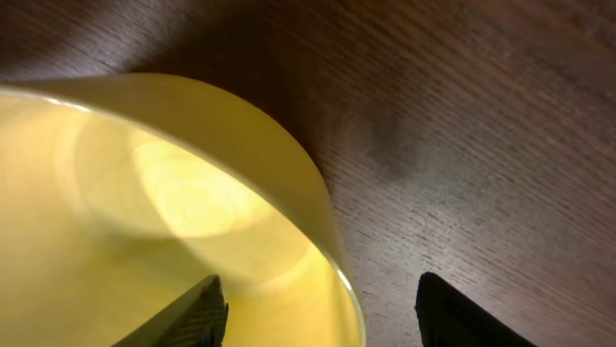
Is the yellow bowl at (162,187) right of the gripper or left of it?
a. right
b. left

b

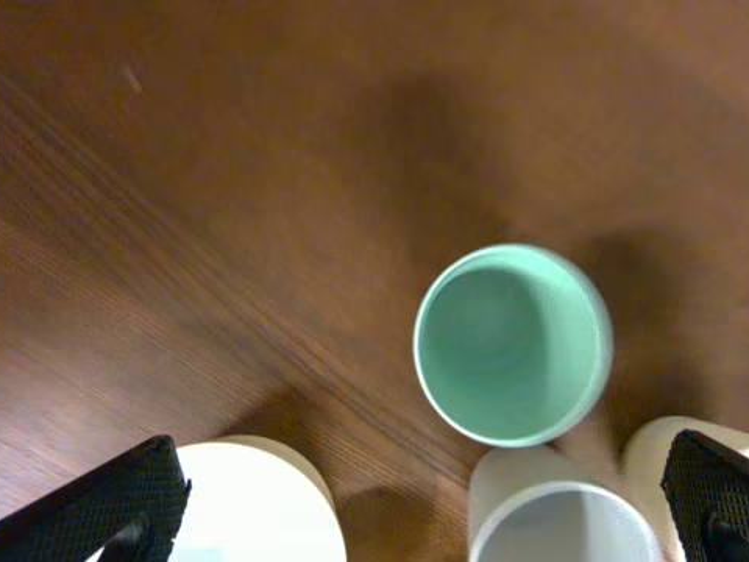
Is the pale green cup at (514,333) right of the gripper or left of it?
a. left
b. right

b

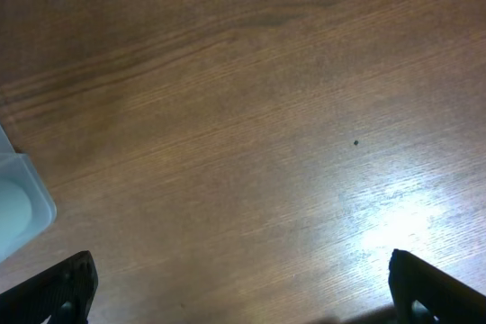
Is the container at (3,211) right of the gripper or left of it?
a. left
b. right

a

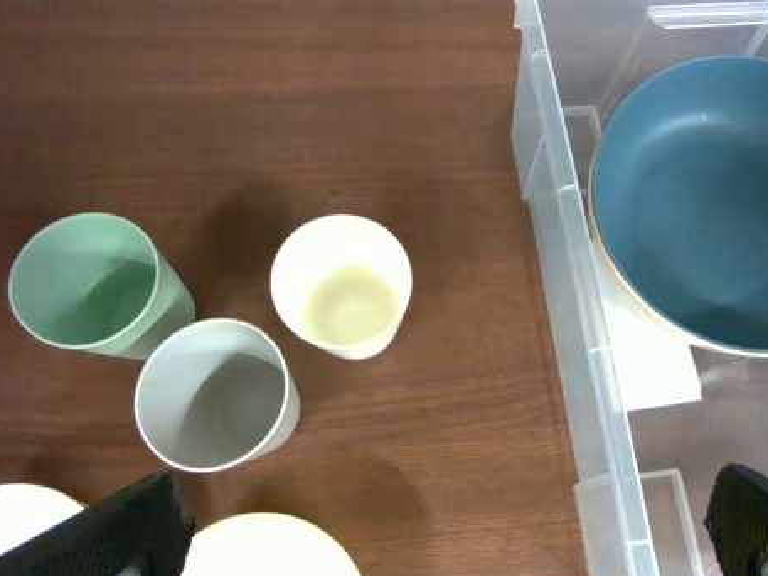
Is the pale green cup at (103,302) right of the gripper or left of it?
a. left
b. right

a

